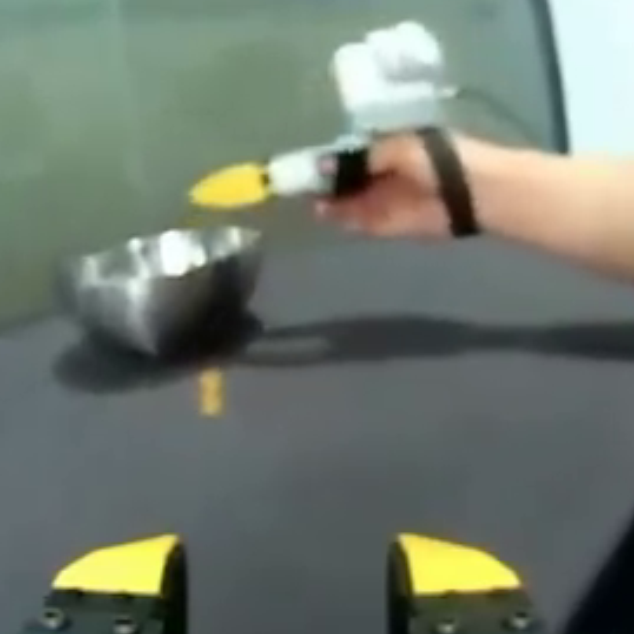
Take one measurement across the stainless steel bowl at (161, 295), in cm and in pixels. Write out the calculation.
True size ≈ 16.3 cm
Edge pixels: (73, 315), (257, 274)
Size in the image = √((257 - 73)² + (315 - 274)²) = 189 px
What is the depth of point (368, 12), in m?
0.938
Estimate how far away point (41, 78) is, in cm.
62.1
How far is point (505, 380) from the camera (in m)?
0.316
